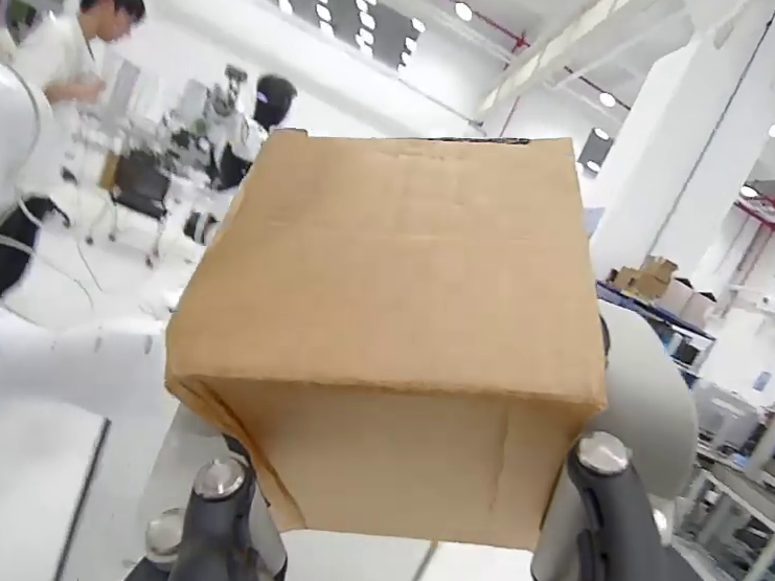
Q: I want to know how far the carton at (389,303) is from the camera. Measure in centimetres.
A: Roughly 9.3 centimetres from the viewpoint.
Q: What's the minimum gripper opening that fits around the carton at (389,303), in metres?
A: 0.077 metres, roughly.
